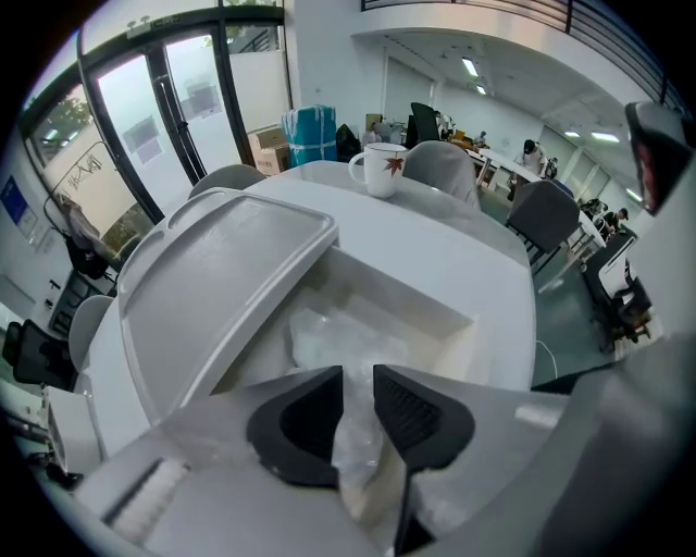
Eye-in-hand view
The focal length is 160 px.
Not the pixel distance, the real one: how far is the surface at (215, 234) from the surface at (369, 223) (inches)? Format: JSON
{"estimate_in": 7.9}
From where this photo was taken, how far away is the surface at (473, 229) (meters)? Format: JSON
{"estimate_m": 0.255}
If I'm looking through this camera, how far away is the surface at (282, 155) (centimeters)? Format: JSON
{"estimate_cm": 154.7}
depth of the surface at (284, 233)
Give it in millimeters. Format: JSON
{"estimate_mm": 115}
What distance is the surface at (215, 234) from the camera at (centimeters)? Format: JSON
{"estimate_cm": 12.0}
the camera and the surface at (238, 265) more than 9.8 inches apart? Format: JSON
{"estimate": false}
